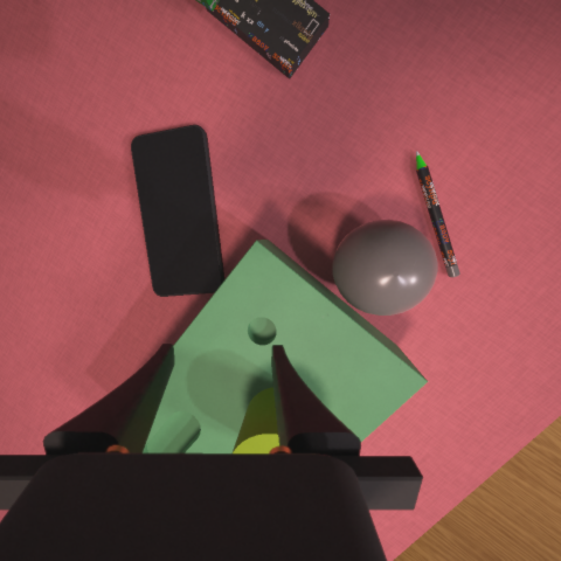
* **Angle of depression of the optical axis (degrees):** 80
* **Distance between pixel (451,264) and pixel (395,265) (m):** 0.081
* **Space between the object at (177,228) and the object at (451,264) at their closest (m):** 0.159
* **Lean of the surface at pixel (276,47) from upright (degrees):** 90
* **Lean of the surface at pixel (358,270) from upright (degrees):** 52
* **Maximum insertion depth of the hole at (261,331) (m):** 0.010
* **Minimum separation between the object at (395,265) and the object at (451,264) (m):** 0.024
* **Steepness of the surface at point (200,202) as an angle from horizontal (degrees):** 0
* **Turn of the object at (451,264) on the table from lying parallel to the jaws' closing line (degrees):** 69
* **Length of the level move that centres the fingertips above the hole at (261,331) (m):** 0.017
